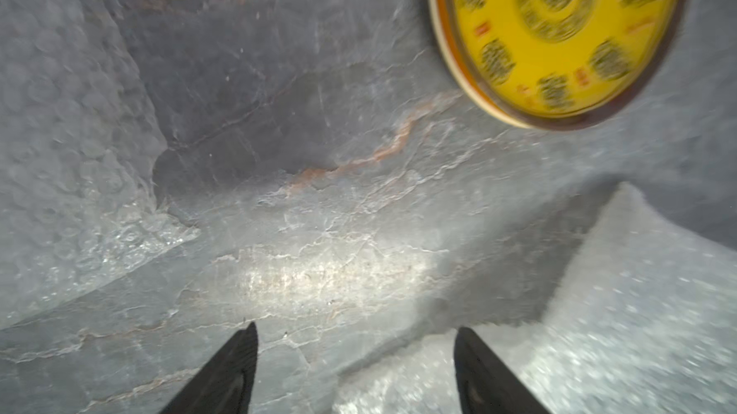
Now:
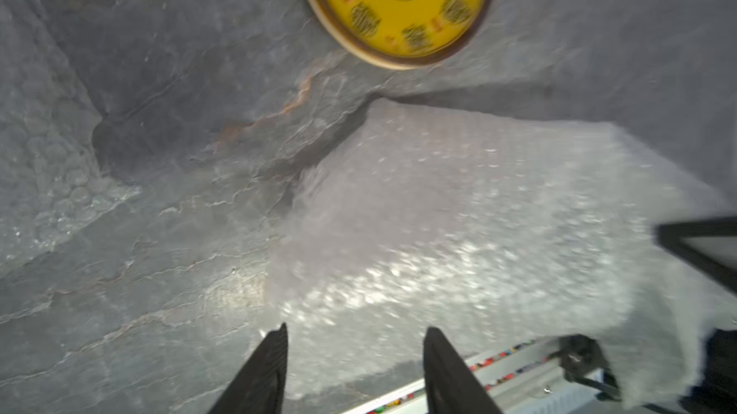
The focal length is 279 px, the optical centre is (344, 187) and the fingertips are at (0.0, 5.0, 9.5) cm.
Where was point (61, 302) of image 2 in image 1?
[92, 346]
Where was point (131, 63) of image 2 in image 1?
[210, 82]
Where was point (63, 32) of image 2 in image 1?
[138, 36]
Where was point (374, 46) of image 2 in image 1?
[502, 96]
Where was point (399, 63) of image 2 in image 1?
[527, 119]
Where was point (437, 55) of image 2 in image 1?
[580, 118]
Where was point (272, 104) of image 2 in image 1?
[362, 148]
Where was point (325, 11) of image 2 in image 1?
[451, 45]
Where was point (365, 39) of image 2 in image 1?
[494, 86]
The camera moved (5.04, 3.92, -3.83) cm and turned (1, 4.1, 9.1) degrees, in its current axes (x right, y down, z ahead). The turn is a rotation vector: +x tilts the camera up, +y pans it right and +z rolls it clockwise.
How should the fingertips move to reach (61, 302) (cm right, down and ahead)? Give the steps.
Same point in image 1: (92, 346)
Lens distortion: small
With the camera's turn undone = (92, 346) rotated by (-1, -4.1, -9.1) degrees = (82, 407)
Shift in y = 407 - 302 = 105 px
Pixels from centre = 407 - 187 = 220 px
Depth = (focal length × move down - pixels from centre × move ahead) / shift = (279 × 3.92 - 220 × (-3.83)) / 105 = (1093.68 - (-842.6)) / 105 = 1936.28 / 105 = 18.4 cm
Right of the camera ≈ -18.8 cm
Down from the camera ≈ 7.2 cm
From the fingertips = (right, down, depth) - fingertips = (-18.8, 7.2, 18.4) - (0.0, 5.0, 9.5) = (-18.8, 2.2, 8.9) cm
Between the fingers? no
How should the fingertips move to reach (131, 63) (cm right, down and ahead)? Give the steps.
Same point in image 1: (210, 82)
Lens distortion: small
With the camera's turn undone = (210, 82) rotated by (-1, -4.1, -9.1) degrees = (170, 108)
Shift in y = 108 - 63 = 45 px
Pixels from centre = 108 - 187 = -79 px
Depth = (focal length × move down - pixels from centre × move ahead) / shift = (279 × 3.92 - (-79) × (-3.83)) / 45 = (1093.68 - 302.57) / 45 = 791.11 / 45 = 17.6 cm
Right of the camera ≈ -13.5 cm
Down from the camera ≈ -7.3 cm
From the fingertips = (right, down, depth) - fingertips = (-13.5, -7.3, 17.6) - (0.0, 5.0, 9.5) = (-13.5, -12.3, 8.1) cm
Between the fingers? no
